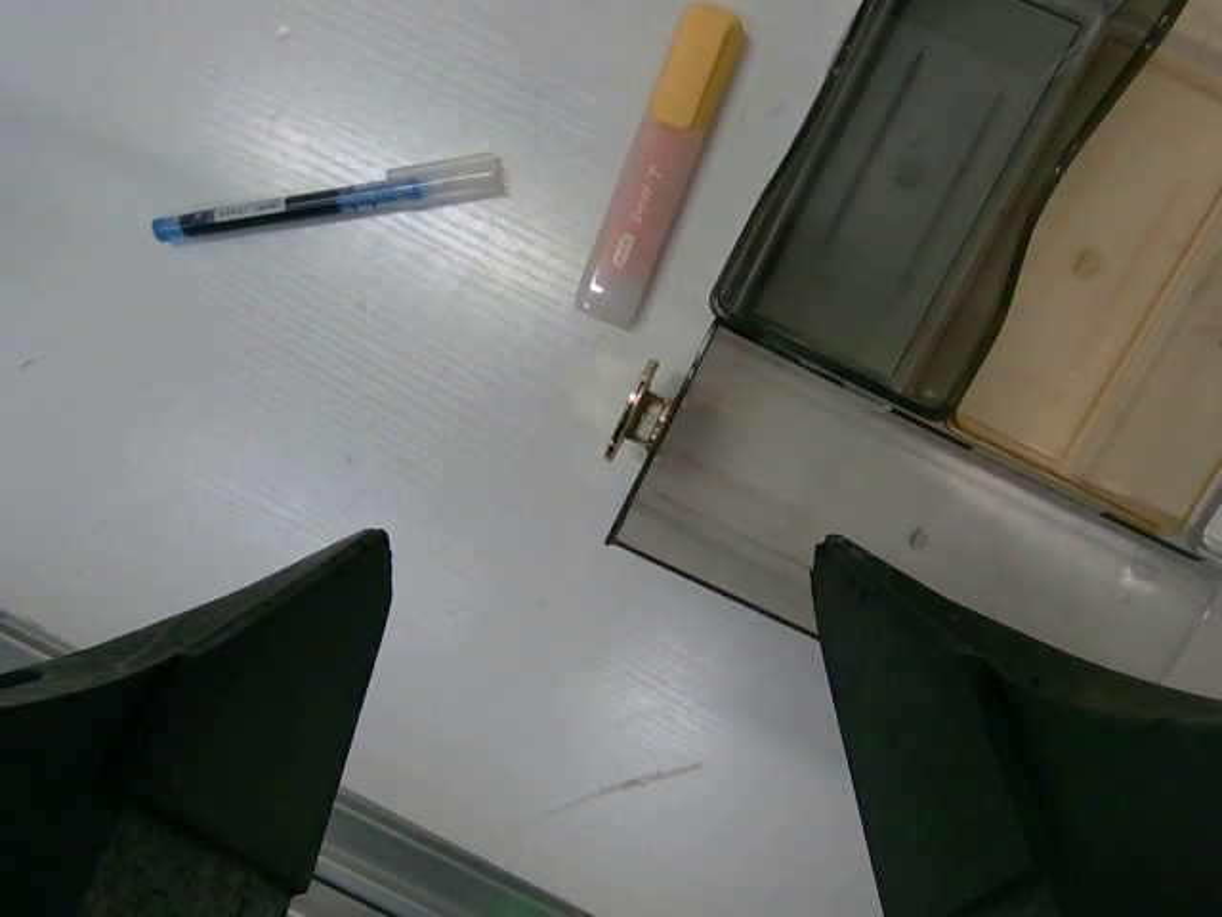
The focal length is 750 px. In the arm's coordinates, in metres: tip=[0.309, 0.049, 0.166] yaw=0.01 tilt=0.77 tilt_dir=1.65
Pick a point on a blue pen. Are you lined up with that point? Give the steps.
Blue pen: at (464, 180)
Spot straight below the gripper: (644, 463)
Gap right in the picture ≈ -0.070 m
Gap up in the picture ≈ 0.110 m
Picture right, in the arm's axes = (cos(yaw), sin(yaw)) = (cos(0.01), sin(0.01)) = (1.000, 0.010)
Picture up, in the arm's axes = (-sin(yaw), cos(yaw)) = (-0.010, 1.000)
Move = gap right × picture right + gap up × picture up = -0.070 × (1.000, 0.010) + 0.110 × (-0.010, 1.000) = (-0.071, 0.109) m
Goal = tip + move = (0.309, 0.049) + (-0.071, 0.109) = (0.238, 0.158) m
Distance to move = √((-0.071)² + 0.109²) = 0.130 m
Lined up (within 0.02 m)? 0.130 ≥ 0.02, so no
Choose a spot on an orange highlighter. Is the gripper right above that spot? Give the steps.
Orange highlighter: at (707, 42)
Spot straight below the gripper: (644, 463)
Gap right in the picture ≈ 0.024 m
Gap up in the picture ≈ 0.151 m
Picture right, in the arm's axes = (cos(yaw), sin(yaw)) = (cos(0.01), sin(0.01)) = (1.000, 0.010)
Picture up, in the arm's axes = (-sin(yaw), cos(yaw)) = (-0.010, 1.000)
Move = gap right × picture right + gap up × picture up = 0.024 × (1.000, 0.010) + 0.151 × (-0.010, 1.000) = (0.022, 0.151) m
Goal = tip + move = (0.309, 0.049) + (0.022, 0.151) = (0.331, 0.200) m
Distance to move = √(0.022² + 0.151²) = 0.153 m
Lined up (within 0.02 m)? 0.153 ≥ 0.02, so no
